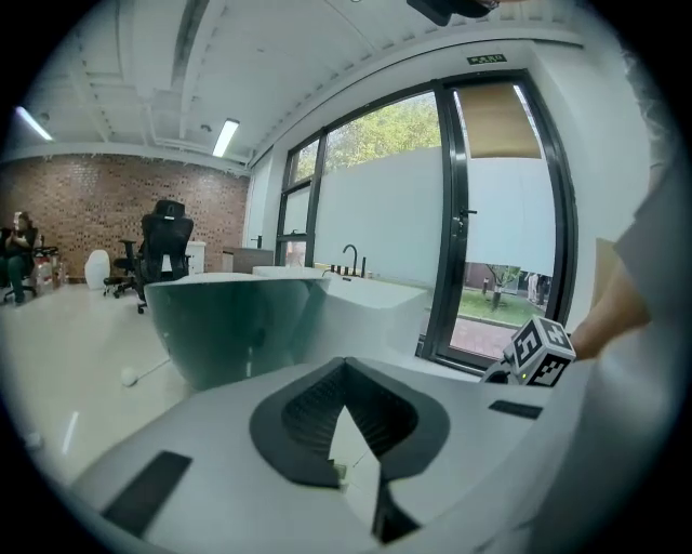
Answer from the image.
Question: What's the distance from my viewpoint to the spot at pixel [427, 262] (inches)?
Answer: Estimated at 58.2 in.

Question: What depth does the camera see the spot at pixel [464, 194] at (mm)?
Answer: The spot at pixel [464, 194] sits about 1247 mm away.

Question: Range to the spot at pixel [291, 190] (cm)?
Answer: Around 280.4 cm.

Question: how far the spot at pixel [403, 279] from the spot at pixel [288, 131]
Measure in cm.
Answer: ~331.7 cm

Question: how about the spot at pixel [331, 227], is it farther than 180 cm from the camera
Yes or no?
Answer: Yes

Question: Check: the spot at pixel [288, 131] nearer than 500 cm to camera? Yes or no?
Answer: Yes

